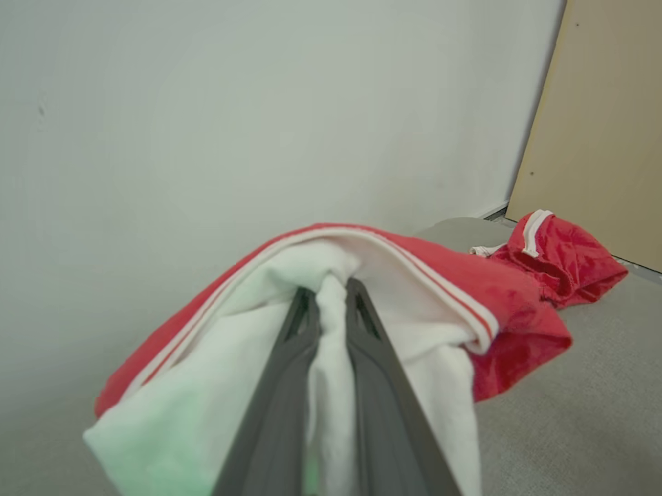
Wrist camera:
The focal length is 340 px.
Query: Looking at this photo, what's the depth of point column 98, row 315, in m? Leave out the unit.
Result: 0.537
Query: What distance separates point column 54, row 231 from the camera, in m? Leave out the unit.
Result: 0.449
Query: Tell me how far it is between point column 442, row 211 and point column 547, row 222. In m, please. Leave out the unit.
Result: 0.633
Query: Estimate the real-world distance between point column 427, row 158 and point column 558, row 438. In m, please. Leave out the unit.
Result: 0.784
Query: What is the true 3D distance from point column 54, row 231 to point column 619, row 122, in m? Leave out the unit.
Result: 1.619
